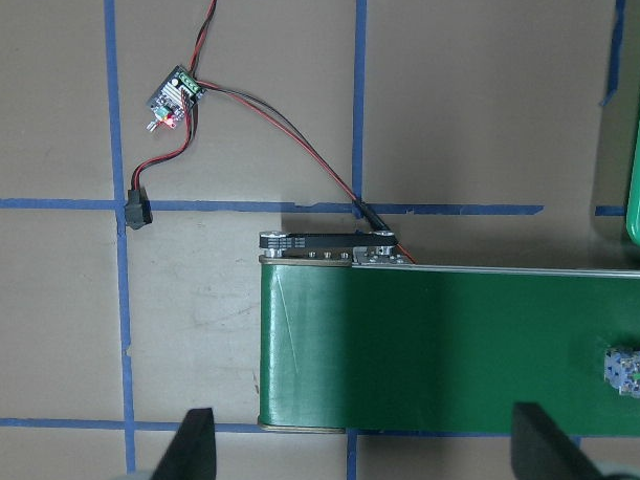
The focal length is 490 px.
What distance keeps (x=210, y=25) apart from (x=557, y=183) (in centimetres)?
37.2

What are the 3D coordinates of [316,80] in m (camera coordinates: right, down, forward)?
(-0.003, -0.154, 0.469)

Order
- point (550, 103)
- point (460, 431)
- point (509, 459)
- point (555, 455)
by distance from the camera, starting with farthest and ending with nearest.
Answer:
1. point (509, 459)
2. point (550, 103)
3. point (460, 431)
4. point (555, 455)

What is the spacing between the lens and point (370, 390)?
436 millimetres

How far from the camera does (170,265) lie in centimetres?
49.9

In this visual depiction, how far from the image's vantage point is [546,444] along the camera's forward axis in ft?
0.397

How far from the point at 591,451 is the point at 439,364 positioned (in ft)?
0.777

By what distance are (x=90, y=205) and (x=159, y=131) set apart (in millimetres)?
104

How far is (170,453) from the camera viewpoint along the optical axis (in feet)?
0.391

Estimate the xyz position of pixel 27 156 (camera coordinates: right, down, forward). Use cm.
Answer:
(-29.2, -8.3, 48.5)

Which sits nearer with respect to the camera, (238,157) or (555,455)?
(555,455)

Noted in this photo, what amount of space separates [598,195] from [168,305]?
0.450m

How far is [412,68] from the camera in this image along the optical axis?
0.467 meters

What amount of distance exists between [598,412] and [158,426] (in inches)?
17.25

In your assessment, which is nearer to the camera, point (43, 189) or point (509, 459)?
point (43, 189)

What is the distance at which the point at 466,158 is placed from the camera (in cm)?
47.8

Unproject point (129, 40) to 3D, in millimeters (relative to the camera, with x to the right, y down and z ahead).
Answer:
(-183, -192, 467)

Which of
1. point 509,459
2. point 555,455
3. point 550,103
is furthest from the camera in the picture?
point 509,459

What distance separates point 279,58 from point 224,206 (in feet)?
0.505

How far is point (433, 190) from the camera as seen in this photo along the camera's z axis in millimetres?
483

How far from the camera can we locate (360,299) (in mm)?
426

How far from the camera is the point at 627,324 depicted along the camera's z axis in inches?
16.84

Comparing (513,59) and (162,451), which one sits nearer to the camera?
(513,59)
